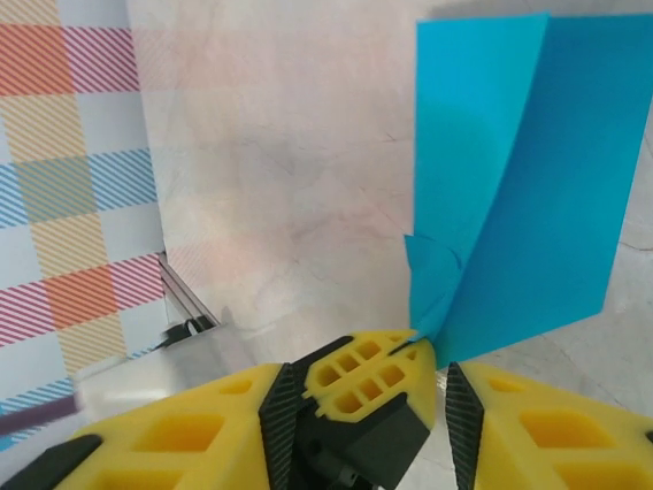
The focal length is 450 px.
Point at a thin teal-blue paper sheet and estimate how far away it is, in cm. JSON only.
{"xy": [532, 104], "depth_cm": 16.0}
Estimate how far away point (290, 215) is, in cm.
33.6
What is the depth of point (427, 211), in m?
0.218
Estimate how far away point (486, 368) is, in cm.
8.5
